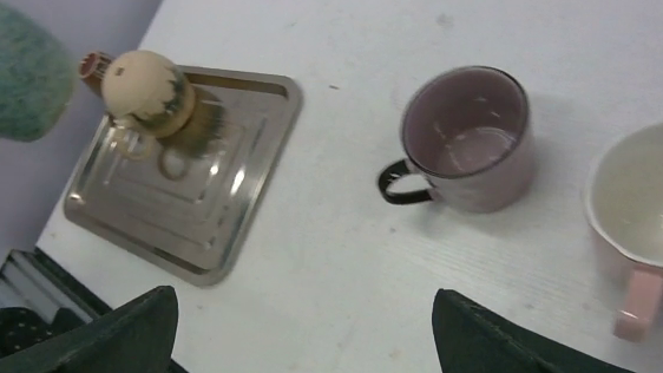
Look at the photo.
Input: Splitting the image with a vertical line between the green mug and the black loop handle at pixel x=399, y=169, is the black loop handle in the left or right part?
Output: Right
Input: Explaining to a person looking back at the camera: is the green mug on their left or right relative to the black loop handle?
Output: Right
